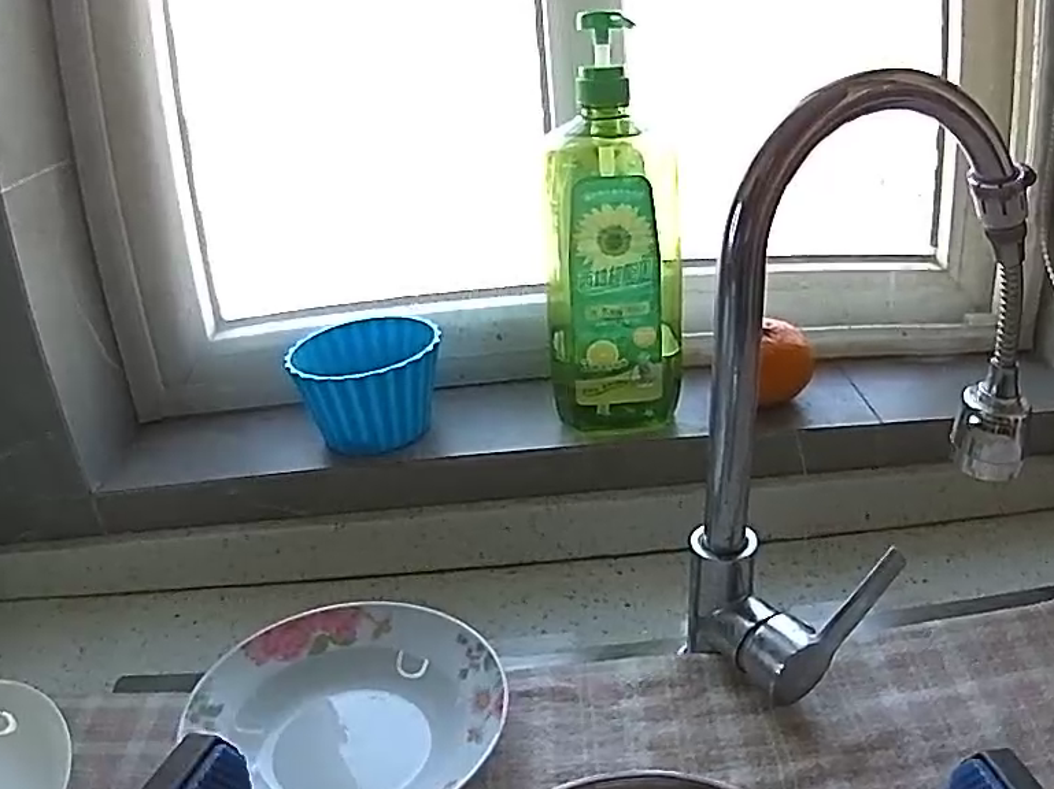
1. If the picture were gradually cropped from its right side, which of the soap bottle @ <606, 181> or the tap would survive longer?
The soap bottle.
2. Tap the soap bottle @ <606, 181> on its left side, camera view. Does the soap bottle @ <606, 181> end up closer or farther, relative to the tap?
Closer.
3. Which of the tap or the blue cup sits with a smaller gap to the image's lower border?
The tap.
